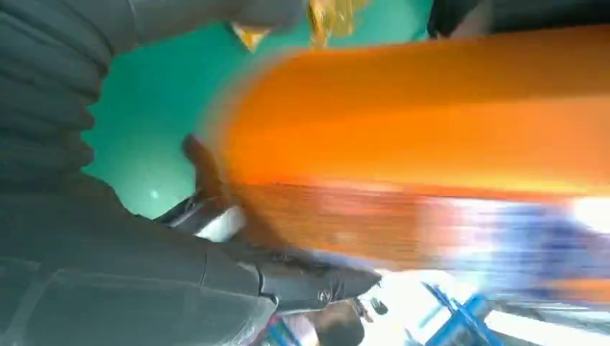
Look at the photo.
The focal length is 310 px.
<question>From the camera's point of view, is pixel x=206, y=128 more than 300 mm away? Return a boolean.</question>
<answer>true</answer>
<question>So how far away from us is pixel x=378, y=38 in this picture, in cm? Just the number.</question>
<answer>62.3</answer>
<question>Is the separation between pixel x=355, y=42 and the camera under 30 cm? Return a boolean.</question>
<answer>false</answer>
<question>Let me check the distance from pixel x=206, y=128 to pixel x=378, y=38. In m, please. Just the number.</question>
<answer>0.391</answer>
